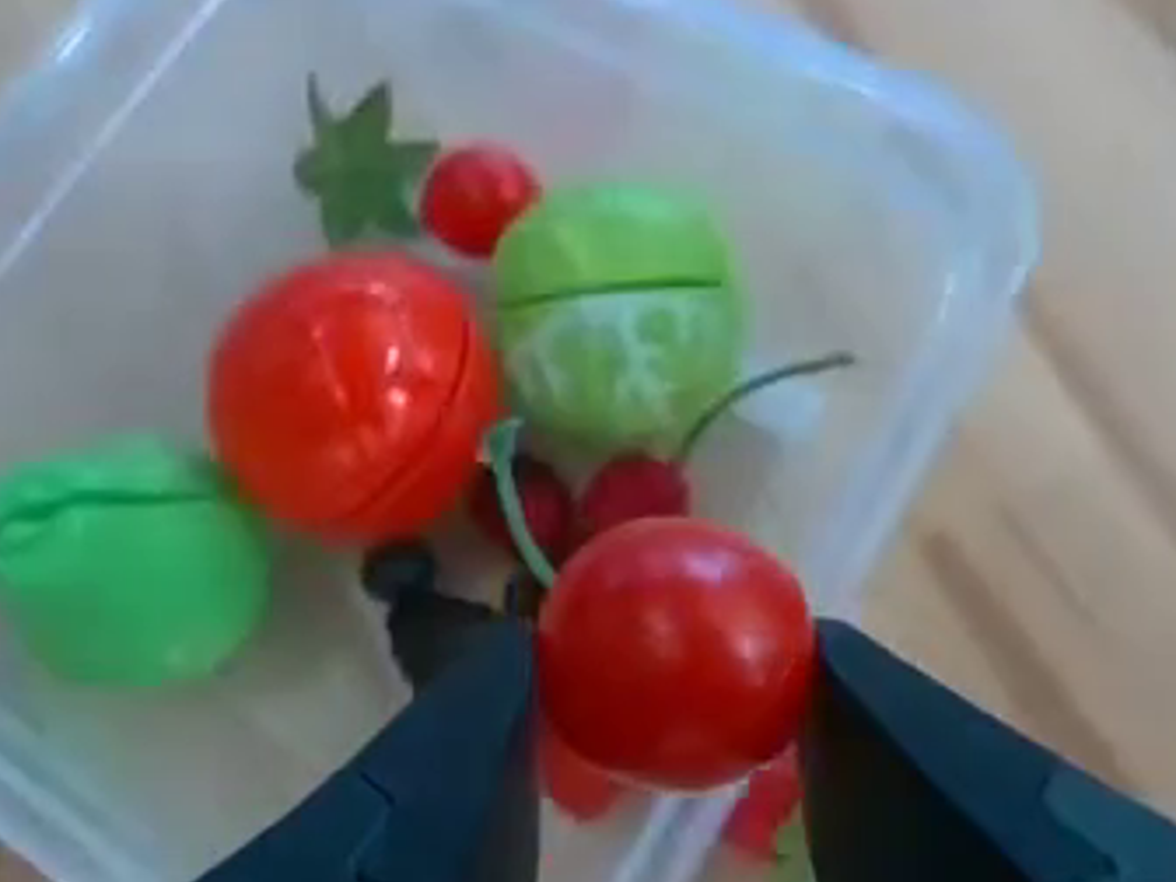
> With the gripper camera view in mind, would the small red ball be wider than 4 cm? Yes or no?
No
> To reach where the red tomato at pixel (351,393) sits, must the small red ball move closer to the camera or farther from the camera?
farther
> For the small red ball, the stationary target, which direction must the red tomato at pixel (351,393) be moved horizontally in the image?
right
